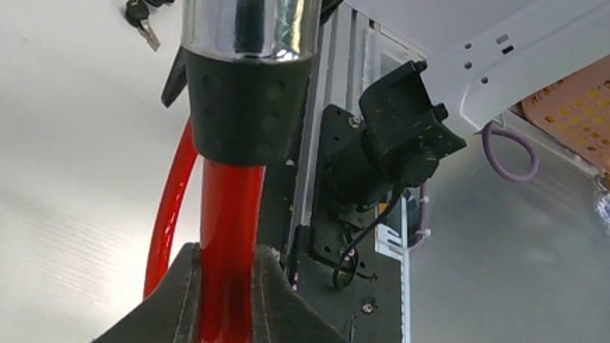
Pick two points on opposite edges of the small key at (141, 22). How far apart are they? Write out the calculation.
True size ≈ 5.4 cm
Opposite edges: (131, 1), (156, 49)
Size in the image = √((156 − 131)² + (49 − 1)²) = 54 px
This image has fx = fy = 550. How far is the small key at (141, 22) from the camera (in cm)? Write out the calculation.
Depth = focal length × true size / size in the image = 550 × 5.4 / 54 = 55.0 cm
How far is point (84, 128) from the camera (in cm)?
46.0
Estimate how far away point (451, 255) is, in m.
0.60
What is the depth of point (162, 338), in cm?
8.3
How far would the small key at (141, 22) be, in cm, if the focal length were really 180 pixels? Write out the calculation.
Depth = focal length × true size / size in the image = 180 × 5.4 / 54 = 18.0 cm
